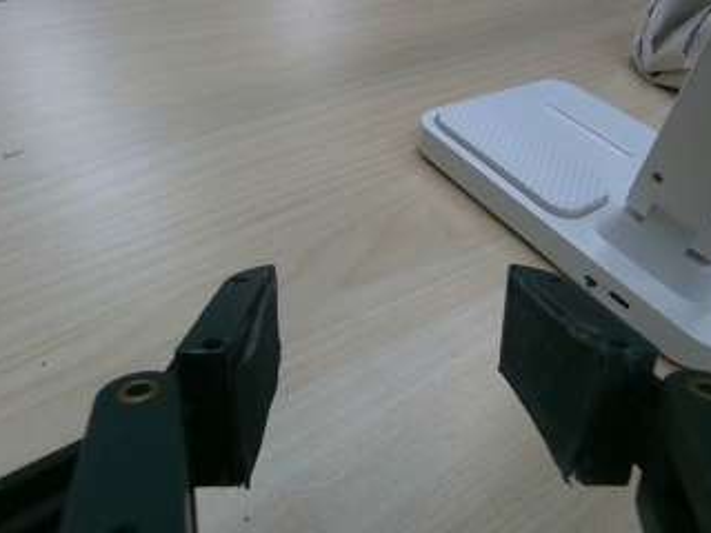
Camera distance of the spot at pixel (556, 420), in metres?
0.081 metres
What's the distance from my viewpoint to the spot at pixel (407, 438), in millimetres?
154 millimetres
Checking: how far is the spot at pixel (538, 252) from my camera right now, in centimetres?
21.7 centimetres
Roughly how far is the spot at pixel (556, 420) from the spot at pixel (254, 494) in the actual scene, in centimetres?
9.5 centimetres
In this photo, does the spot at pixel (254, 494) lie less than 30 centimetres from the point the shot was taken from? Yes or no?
Yes
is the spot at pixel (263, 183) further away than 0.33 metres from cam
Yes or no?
No
